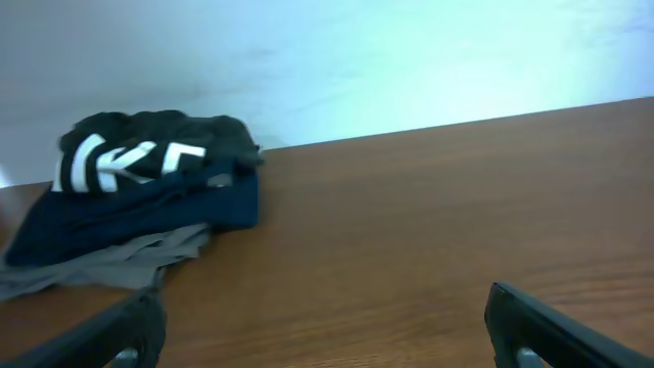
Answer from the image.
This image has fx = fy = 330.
The navy garment at (76, 224) is to the right of the end effector, true? Yes or no? -> no
What is the forward (approach-axis) distance from the jaw tips to the navy garment at (76, 224) in cm? -> 21.9
